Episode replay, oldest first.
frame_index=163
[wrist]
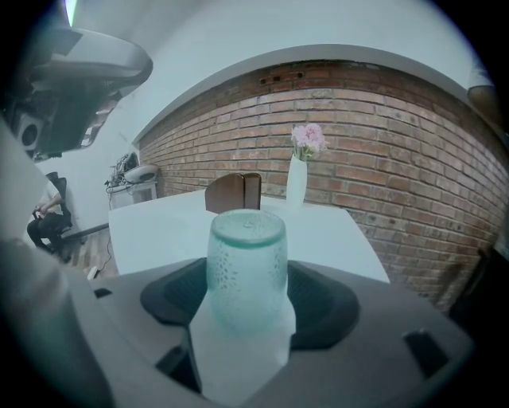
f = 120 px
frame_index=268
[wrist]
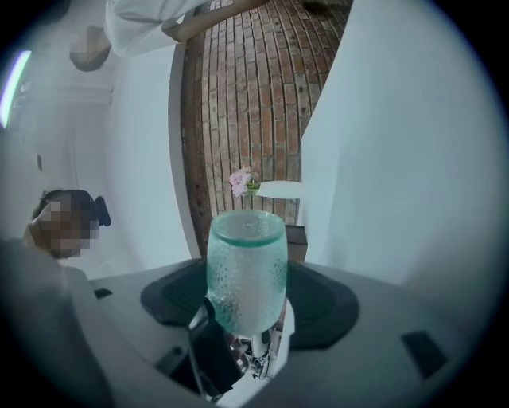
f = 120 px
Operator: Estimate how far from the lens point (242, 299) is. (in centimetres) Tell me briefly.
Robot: Close to 7.2cm.
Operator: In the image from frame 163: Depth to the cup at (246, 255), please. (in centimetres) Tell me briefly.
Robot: Looks like 7.0cm.
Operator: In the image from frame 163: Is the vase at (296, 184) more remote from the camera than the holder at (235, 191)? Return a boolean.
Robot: True
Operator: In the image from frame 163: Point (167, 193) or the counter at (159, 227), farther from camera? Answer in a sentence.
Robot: It would be point (167, 193).
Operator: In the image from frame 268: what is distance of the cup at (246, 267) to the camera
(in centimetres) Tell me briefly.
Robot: About 7.1cm.
